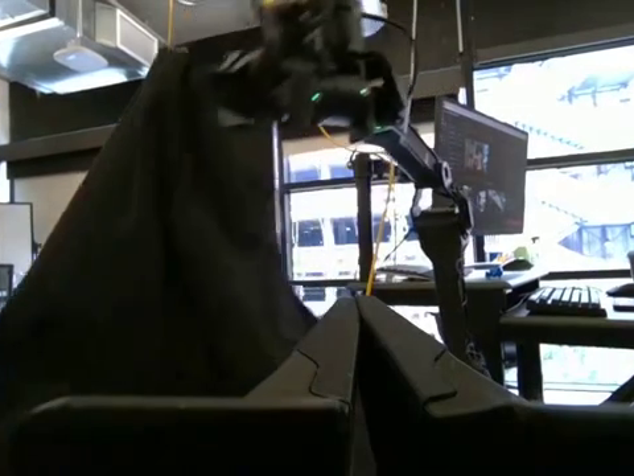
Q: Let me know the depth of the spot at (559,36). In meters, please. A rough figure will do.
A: 3.01
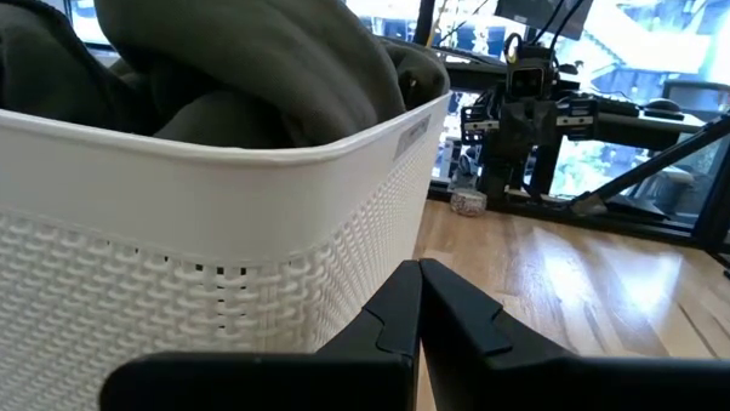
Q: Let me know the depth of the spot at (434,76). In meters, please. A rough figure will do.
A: 0.30
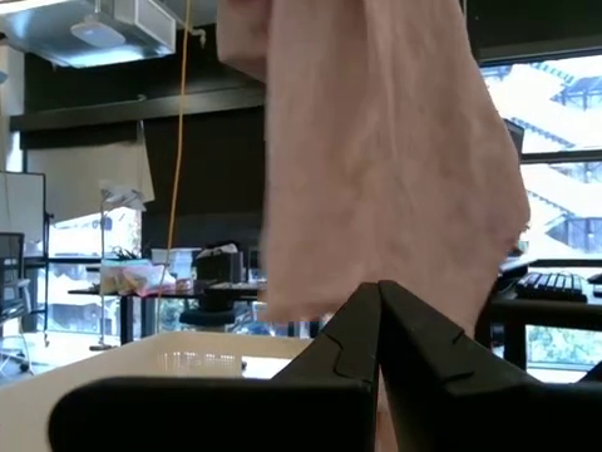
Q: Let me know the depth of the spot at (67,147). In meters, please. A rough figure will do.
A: 3.92
